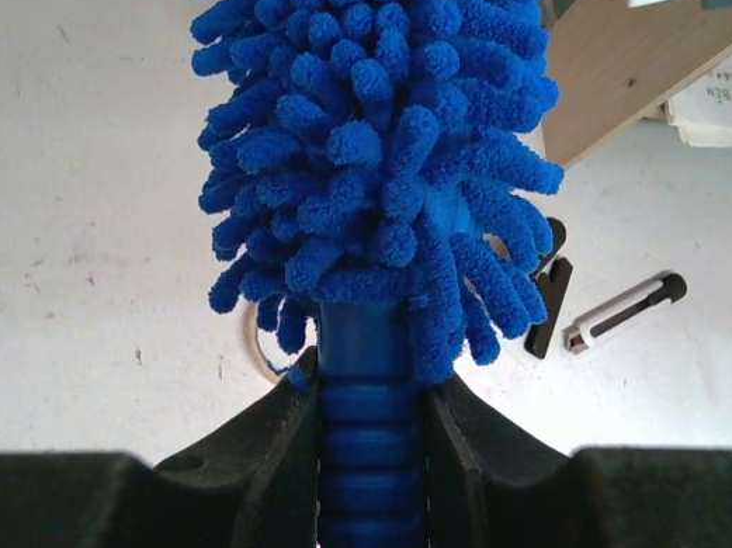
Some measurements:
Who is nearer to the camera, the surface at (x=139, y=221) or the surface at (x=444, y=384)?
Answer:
surface at (x=444, y=384)
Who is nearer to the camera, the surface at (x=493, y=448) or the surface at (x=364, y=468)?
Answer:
surface at (x=493, y=448)
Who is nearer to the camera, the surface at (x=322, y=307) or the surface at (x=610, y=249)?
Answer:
surface at (x=322, y=307)
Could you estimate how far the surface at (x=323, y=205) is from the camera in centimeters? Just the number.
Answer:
10.9
